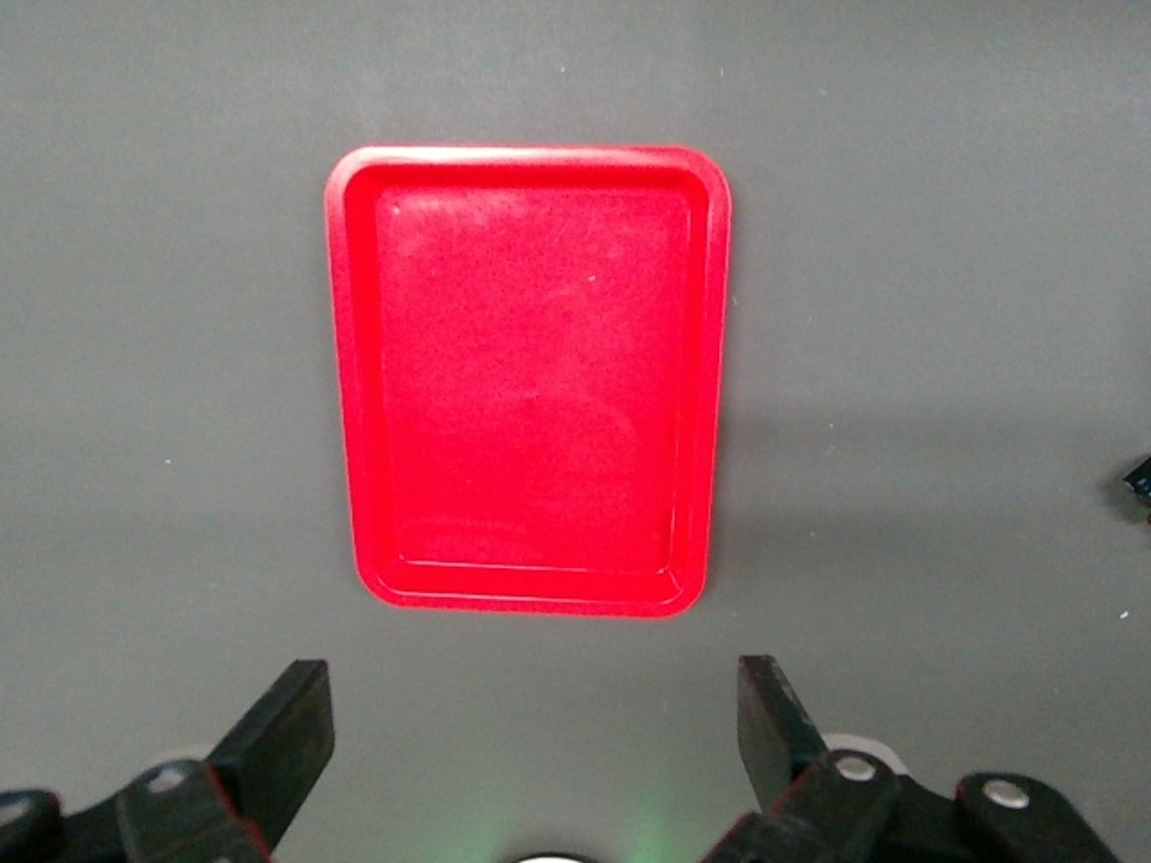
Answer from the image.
Question: how far away is the red tray @ x=526, y=378 from the camera in this shot
Measure in cm. Round it.
Answer: Roughly 51 cm.

Question: Set the gripper width for the red tray @ x=526, y=378: how wide is it? Measure in cm. Round it.
Answer: It measures about 27 cm.

